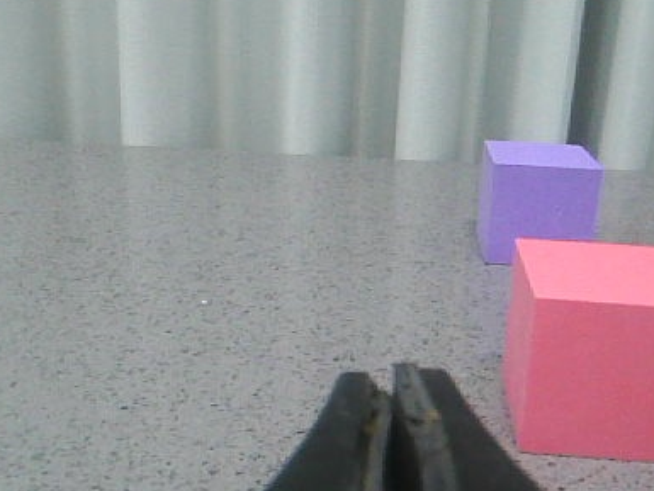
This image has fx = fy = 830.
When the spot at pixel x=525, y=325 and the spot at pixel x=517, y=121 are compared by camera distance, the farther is the spot at pixel x=517, y=121.
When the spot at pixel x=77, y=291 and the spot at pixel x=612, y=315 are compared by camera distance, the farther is the spot at pixel x=77, y=291.
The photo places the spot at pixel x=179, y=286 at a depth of 43.1 cm.
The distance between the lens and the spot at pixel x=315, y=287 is 43.3 cm.
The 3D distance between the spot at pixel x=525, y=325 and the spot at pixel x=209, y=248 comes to 23.9 cm.
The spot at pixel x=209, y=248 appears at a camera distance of 48.6 cm.
